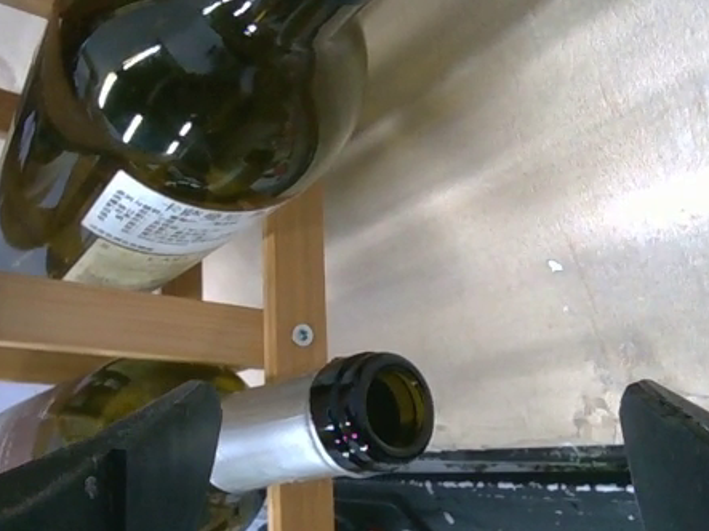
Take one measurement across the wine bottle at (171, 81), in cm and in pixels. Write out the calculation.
True size ≈ 7.1 cm
Endpoints: (44, 35), (342, 144)
Apparent size = sqrt((342 - 44)^2 + (144 - 35)^2) = 317 px
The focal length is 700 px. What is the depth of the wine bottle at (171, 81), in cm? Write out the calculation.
Distance from the camera = focal length * true size / apparent size = 700 * 7.1 / 317 = 15.7 cm
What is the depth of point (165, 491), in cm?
11.9
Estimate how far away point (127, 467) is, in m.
0.103
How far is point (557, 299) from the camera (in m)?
0.278
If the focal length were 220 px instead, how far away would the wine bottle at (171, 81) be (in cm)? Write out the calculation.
Distance from the camera = focal length * true size / apparent size = 220 * 7.1 / 317 = 4.9 cm
